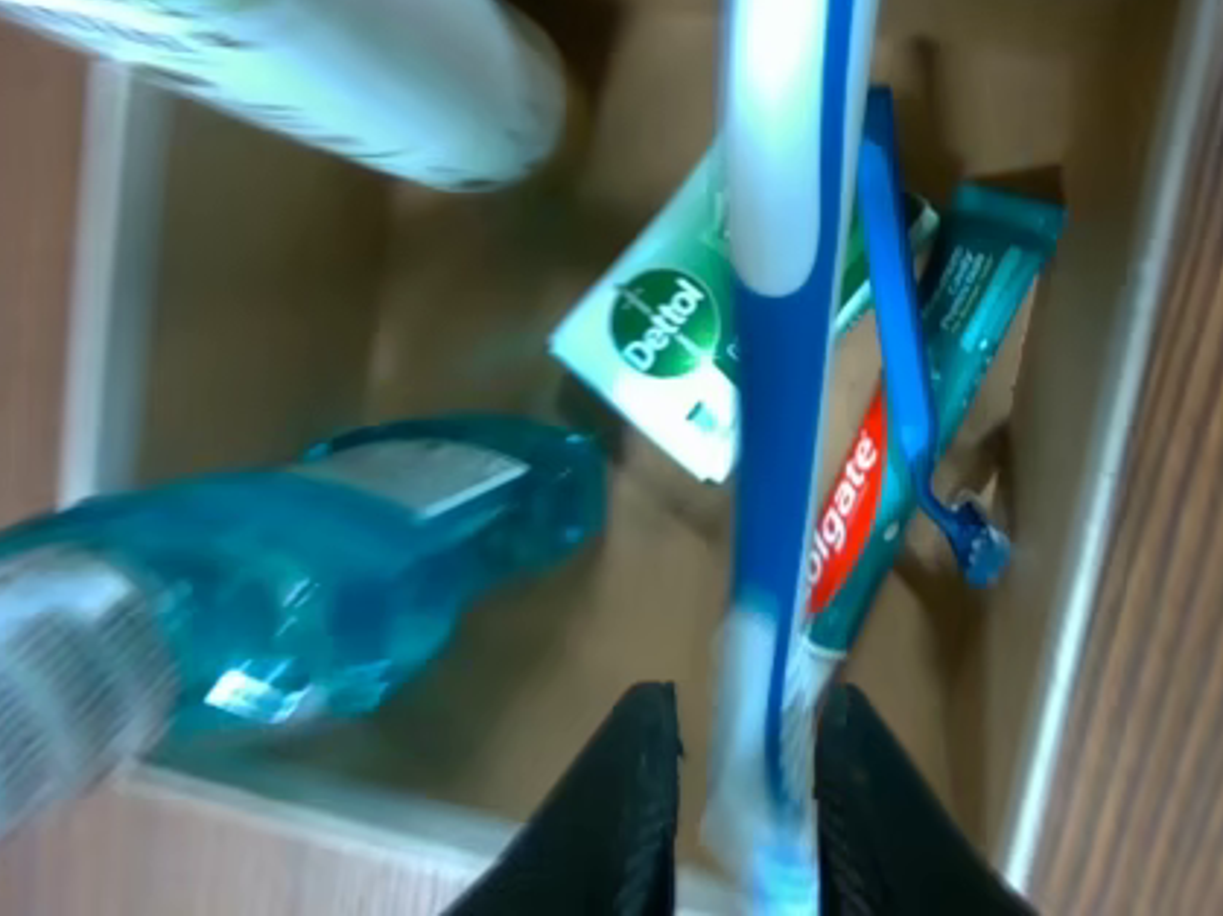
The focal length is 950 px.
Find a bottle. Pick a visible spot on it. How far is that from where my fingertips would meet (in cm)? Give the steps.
Where the fingertips would meet: pixel (744, 729), depth ≈ 9.5 cm
Bottle: pixel (217, 605), depth ≈ 14.0 cm
Forward = object depth - fingertip depth = 14.0 - 9.5 = 4.5 cm
Right of the fingertips ≈ -7.9 cm
Down from the fingertips ≈ -0.2 cm
Straight-line distance = √(forward² + right² + down²) = √(4.5² + (-7.9)² + (-0.2)²) = 9.1 cm
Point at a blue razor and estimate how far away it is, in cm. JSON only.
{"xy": [976, 538], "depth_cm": 25.2}
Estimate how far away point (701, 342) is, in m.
0.23
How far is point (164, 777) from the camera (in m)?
0.19
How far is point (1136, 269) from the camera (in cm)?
14.8
